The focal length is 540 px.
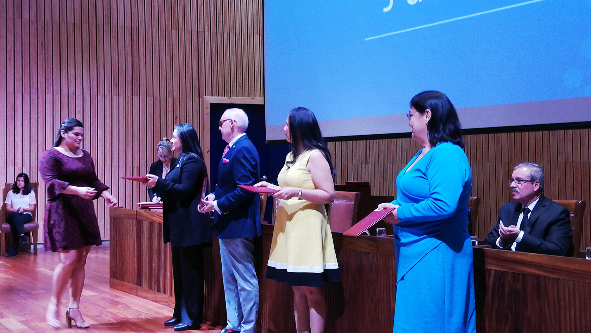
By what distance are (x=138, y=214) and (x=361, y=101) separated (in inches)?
80.4

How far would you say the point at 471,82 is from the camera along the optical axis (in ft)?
12.2

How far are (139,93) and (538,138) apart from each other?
5.46 m

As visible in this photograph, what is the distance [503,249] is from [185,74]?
6.78m

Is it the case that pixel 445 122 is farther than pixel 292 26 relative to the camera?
No

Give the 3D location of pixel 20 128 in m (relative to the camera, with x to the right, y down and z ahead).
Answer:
(-3.75, -0.52, 7.36)

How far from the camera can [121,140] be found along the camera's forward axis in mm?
7863

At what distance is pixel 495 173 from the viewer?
6.13 metres

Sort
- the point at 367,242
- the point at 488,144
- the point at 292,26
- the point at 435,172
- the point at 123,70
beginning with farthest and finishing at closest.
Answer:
the point at 123,70
the point at 488,144
the point at 292,26
the point at 367,242
the point at 435,172

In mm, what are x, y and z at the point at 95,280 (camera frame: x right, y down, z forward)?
(-1910, 1088, 5152)

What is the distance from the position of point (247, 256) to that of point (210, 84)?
5.70m

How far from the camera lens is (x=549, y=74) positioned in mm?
3324

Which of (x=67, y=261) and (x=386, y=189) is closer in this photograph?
(x=67, y=261)

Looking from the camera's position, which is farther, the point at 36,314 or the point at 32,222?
the point at 32,222

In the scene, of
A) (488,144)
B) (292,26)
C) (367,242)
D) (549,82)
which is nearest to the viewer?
(367,242)

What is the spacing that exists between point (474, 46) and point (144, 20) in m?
5.71

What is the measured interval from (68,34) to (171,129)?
1.94 metres

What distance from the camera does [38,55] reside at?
747 cm

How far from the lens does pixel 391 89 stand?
4.27 meters

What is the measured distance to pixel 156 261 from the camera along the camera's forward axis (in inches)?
163

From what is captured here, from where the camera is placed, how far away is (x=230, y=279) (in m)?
3.13

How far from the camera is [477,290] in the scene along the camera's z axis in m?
2.14

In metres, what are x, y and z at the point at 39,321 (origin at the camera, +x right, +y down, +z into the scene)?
(-1.74, 1.05, 3.65)
